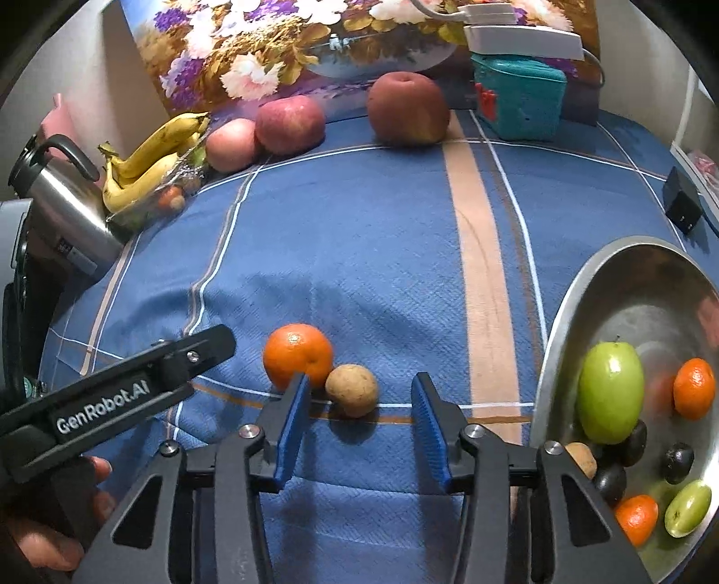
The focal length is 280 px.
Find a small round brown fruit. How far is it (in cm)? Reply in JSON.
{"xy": [350, 386], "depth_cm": 12.4}
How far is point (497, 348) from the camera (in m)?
0.131
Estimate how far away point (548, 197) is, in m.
0.161
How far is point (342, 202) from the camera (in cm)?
20.4
